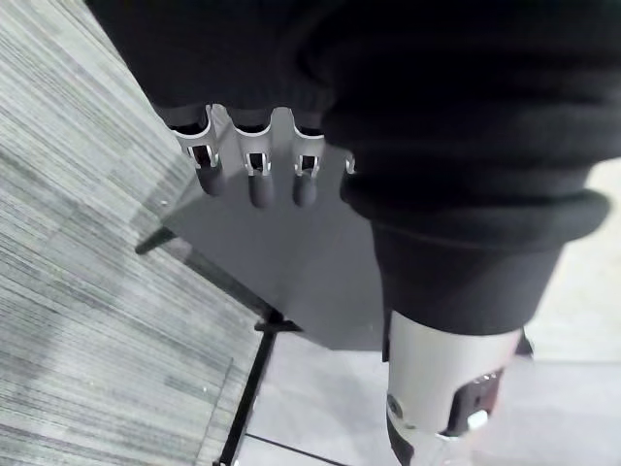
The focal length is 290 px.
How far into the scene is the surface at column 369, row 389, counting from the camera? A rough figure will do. ~68 cm
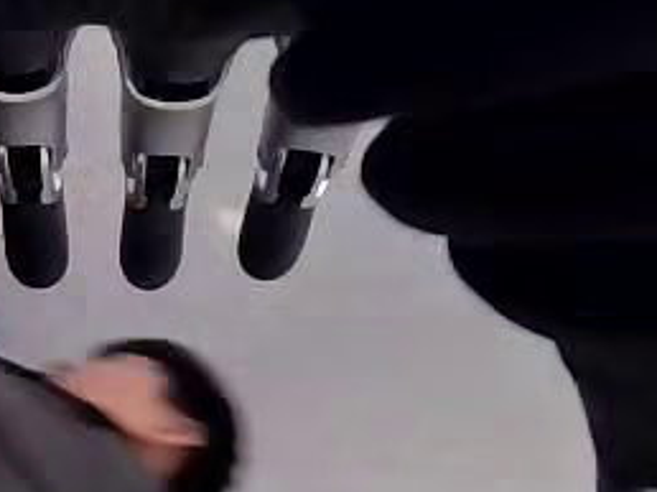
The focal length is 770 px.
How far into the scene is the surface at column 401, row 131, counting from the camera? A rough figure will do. ~11 cm
